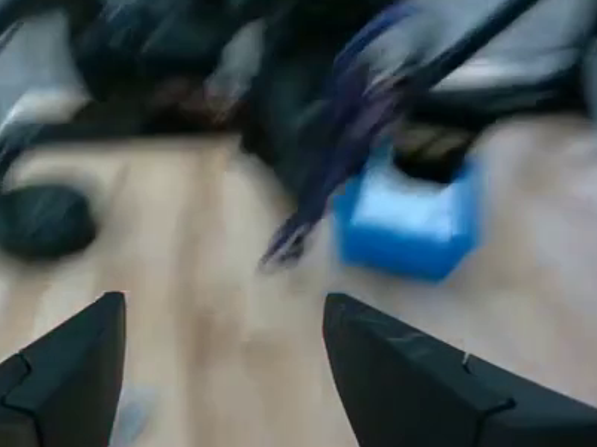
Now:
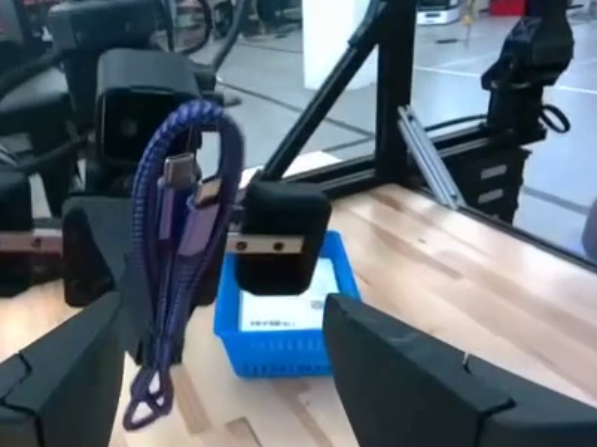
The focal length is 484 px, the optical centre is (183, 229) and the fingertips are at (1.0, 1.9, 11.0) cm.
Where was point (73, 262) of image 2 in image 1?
[250, 120]
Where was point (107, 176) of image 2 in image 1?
[294, 46]
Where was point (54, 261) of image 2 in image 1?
[235, 115]
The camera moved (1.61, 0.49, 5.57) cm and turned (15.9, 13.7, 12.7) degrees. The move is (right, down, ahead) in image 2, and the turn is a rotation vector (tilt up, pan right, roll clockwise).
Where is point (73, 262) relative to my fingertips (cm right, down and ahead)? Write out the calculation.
Same point in image 1: (250, 120)
Lens distortion: small
Without the rotation = (250, 120) rotated by (-15.9, -13.7, -12.7) degrees = (123, 257)
Disparity in x = 123 - 73 = 50 px
Pixels from centre = 123 - 183 = -60 px
Depth = (focal length * move right - pixels from centre * move ahead) / disparity = (484 * 1.61 - (-60) * 5.57) / 50 = (779.24 - (-334.2)) / 50 = 1113.44 / 50 = 22.3 cm
Right of the camera = (x - centre x) * depth / focal length = (73 - 183) * 22.3 / 484 = -5.1 cm
Down from the camera = (y - centre y) * depth / focal length = (262 - 229) * 22.3 / 484 = 1.5 cm
Offset = (right, down, depth) - fingertips = (-5.1, 1.5, 22.3) - (1.0, 1.9, 11.0) = (-6.1, -0.4, 11.3) cm
If I closed now, would that point be between the fingertips? no
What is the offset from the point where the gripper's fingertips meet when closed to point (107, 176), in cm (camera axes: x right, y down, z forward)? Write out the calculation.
Same point in image 1: (294, 46)
Lens distortion: small
Without the rotation = (294, 46) rotated by (-15.9, -13.7, -12.7) degrees = (148, 184)
Disparity in x = 148 - 107 = 41 px
Pixels from centre = 148 - 183 = -35 px
Depth = (focal length * move right - pixels from centre * move ahead) / disparity = (484 * 1.61 - (-35) * 5.57) / 41 = (779.24 - (-194.95)) / 41 = 974.19 / 41 = 23.8 cm
Right of the camera = (x - centre x) * depth / focal length = (107 - 183) * 23.8 / 484 = -3.7 cm
Down from the camera = (y - centre y) * depth / focal length = (176 - 229) * 23.8 / 484 = -2.6 cm
Offset = (right, down, depth) - fingertips = (-3.7, -2.6, 23.8) - (1.0, 1.9, 11.0) = (-4.7, -4.5, 12.8) cm
If I closed now, would that point be between the fingertips? no
